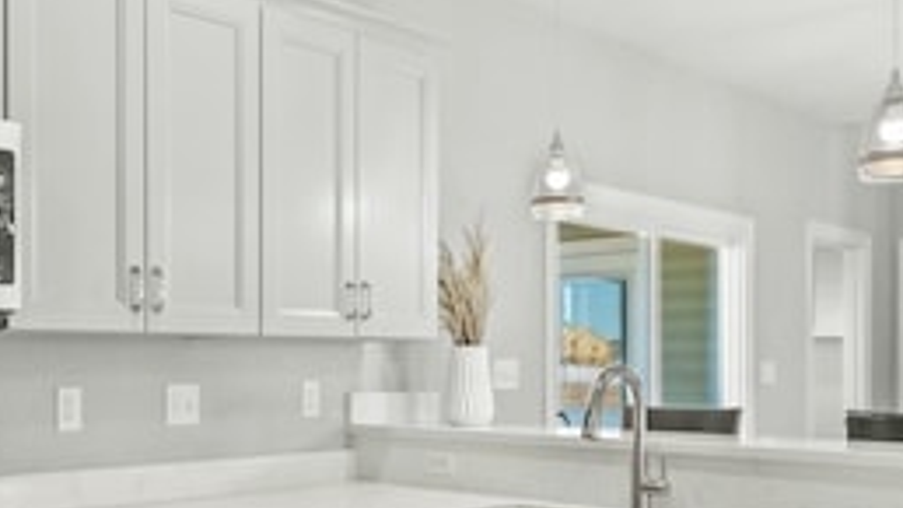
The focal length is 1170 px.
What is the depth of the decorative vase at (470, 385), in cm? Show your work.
Edges: (470, 344), (470, 427)
Real span ≈ 27.7 cm
Apparent span = 427 - 344 = 83 px
Depth = focal length · real span / apparent span = 1170 · 27.7 / 83 = 390.5 cm
